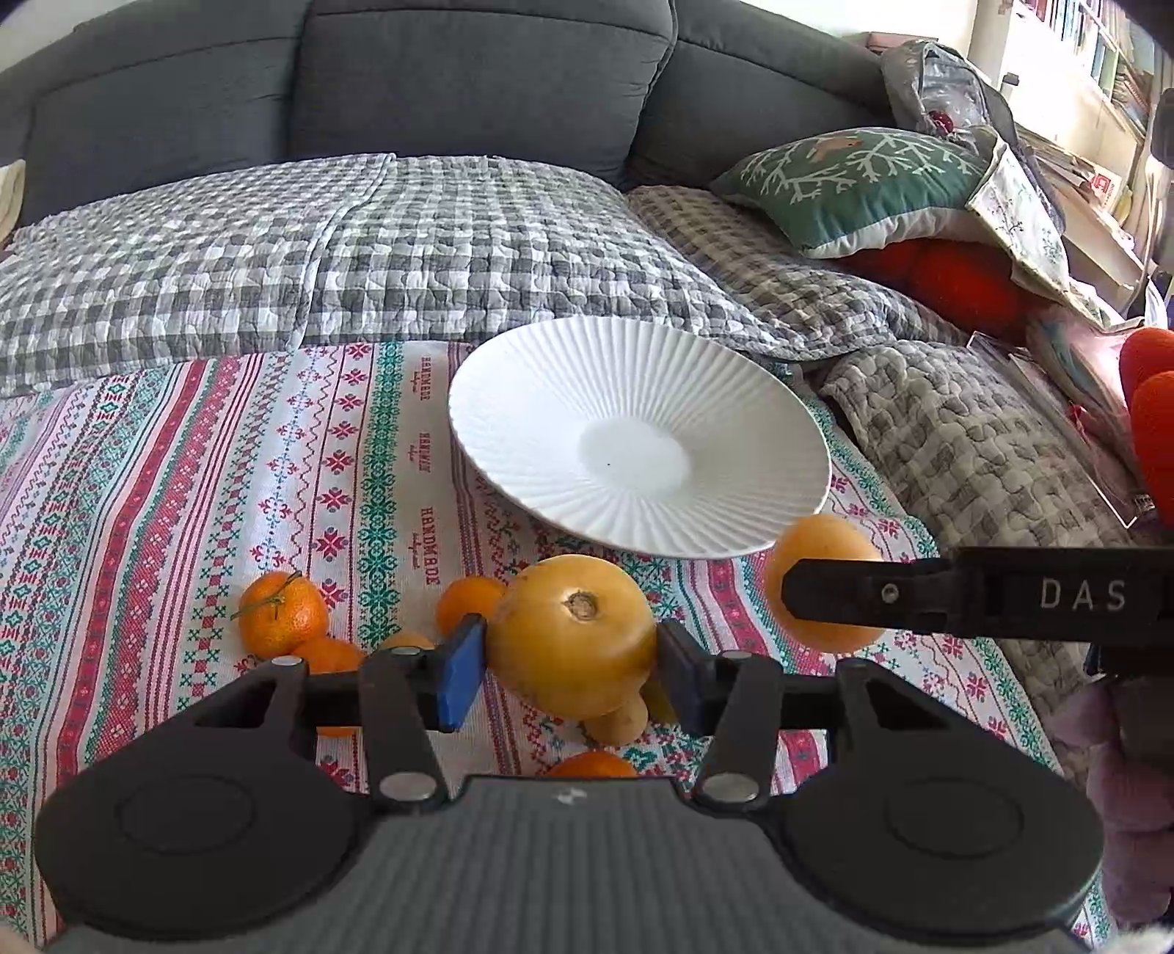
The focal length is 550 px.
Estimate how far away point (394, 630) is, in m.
0.224
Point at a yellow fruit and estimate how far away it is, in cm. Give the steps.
Position in the image: (572, 627)
Endpoints: (506, 593), (646, 679)
Span in pixels = sqrt((646 - 506)^2 + (679 - 593)^2) = 164 px
Real span ≈ 4.5 cm
Depth = focal length * real span / span in pixels = 550 * 4.5 / 164 = 15.1 cm
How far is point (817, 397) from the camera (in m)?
0.408
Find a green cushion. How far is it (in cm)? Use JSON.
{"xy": [841, 194], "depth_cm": 44.4}
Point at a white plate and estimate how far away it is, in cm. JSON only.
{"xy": [637, 435], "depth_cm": 33.2}
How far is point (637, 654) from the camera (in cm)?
14.1
